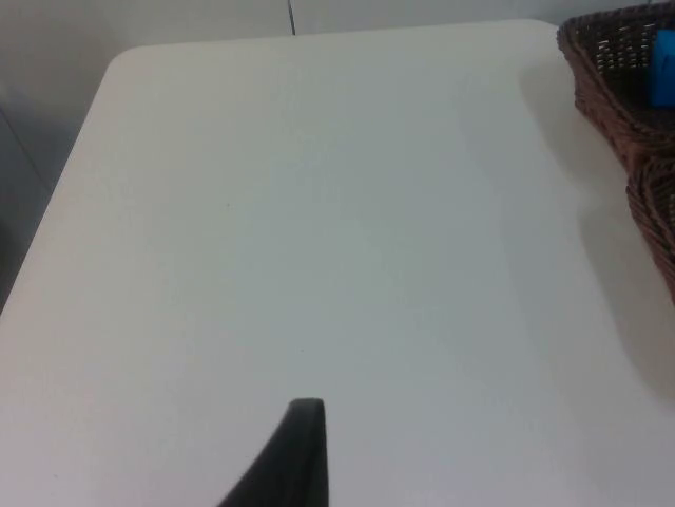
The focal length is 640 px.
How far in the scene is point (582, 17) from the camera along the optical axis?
0.596 metres

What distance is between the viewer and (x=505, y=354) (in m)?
0.456

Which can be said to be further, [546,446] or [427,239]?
[427,239]

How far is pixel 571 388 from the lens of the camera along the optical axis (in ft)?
1.427

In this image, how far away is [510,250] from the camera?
51.7 centimetres

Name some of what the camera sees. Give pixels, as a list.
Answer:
- blue cube (664, 70)

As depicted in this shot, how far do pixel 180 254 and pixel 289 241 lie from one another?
0.092 metres

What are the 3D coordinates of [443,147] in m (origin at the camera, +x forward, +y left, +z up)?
(0.607, -0.095, 0.110)

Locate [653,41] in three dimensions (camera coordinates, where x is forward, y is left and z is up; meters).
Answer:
(0.607, -0.289, 0.208)

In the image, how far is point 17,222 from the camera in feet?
3.211

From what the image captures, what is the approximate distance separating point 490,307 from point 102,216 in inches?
13.73

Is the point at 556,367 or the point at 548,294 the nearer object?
the point at 556,367

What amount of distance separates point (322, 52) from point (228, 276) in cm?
33.0

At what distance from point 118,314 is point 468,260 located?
0.279 m

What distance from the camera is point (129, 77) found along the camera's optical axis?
0.729 metres

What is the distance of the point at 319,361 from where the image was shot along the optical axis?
46.4cm

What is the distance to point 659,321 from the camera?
0.463 m

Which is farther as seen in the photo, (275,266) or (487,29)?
(487,29)
